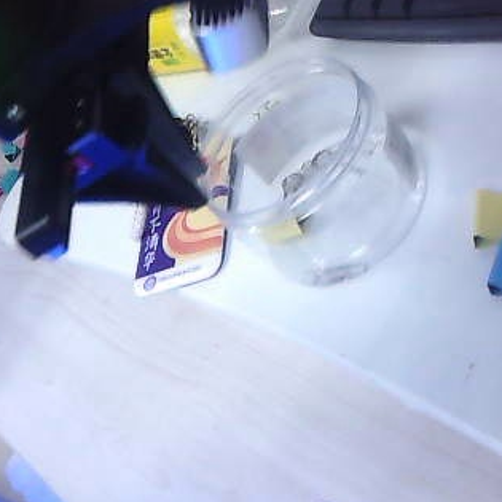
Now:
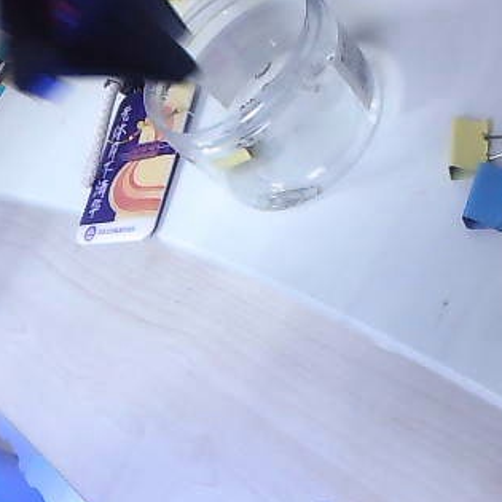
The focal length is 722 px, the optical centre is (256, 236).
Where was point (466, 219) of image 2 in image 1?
[490, 286]
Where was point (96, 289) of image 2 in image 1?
[124, 342]
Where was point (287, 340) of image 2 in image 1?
[313, 397]
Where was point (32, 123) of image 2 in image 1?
hidden
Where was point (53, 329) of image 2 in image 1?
[80, 381]
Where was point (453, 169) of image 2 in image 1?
[477, 238]
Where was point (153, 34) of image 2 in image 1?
moved
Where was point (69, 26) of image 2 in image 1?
moved
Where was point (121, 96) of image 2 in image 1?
hidden
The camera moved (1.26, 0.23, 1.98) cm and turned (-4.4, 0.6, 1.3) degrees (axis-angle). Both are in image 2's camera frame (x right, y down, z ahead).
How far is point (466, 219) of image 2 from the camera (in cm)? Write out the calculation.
Same point in image 1: (490, 286)
Lens distortion: small
Corrected for the turn = (490, 286) rotated by (4.4, -0.6, -1.3) degrees = (482, 225)
Parallax in x = 482 - 466 = 16 px
Pixels from centre = 482 - 256 = 226 px
Depth = (focal length * move right - pixels from centre * move ahead) / parallax = (722 * 1.26 - 226 * 1.98) / 16 = (909.72 - 447.48) / 16 = 462.24 / 16 = 28.9 cm
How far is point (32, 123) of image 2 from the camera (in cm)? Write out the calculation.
Same point in image 1: hidden, so can't triangulate
Estimated depth ≈ 57.2 cm
